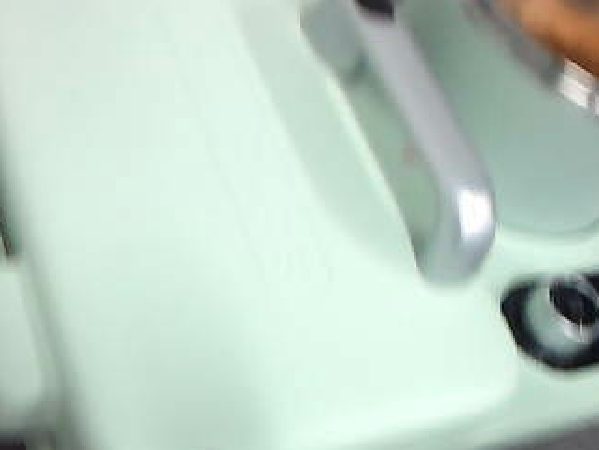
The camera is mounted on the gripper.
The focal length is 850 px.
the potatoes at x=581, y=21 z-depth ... 38.2 centimetres
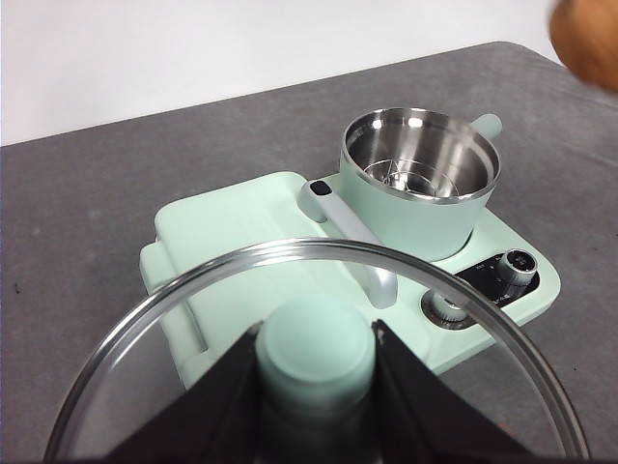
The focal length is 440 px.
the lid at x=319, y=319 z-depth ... 11.4 centimetres
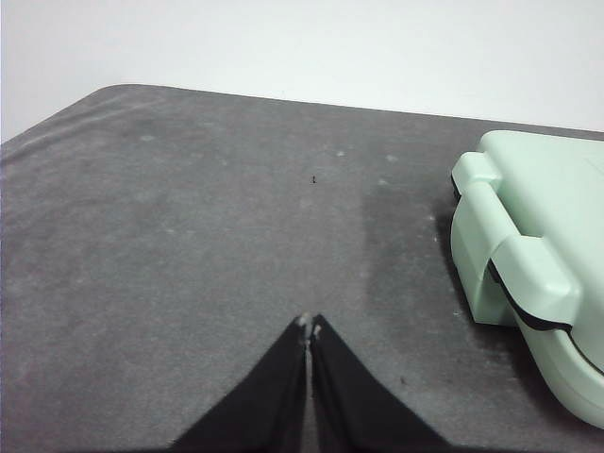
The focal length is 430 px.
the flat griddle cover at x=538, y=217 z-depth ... 26.1 centimetres
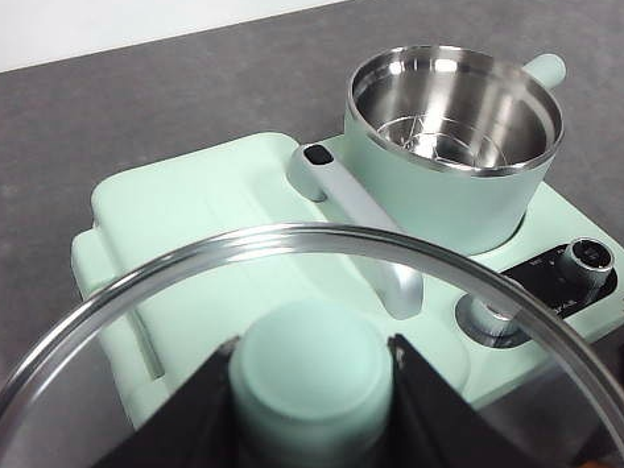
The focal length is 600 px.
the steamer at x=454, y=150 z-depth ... 50.4 centimetres
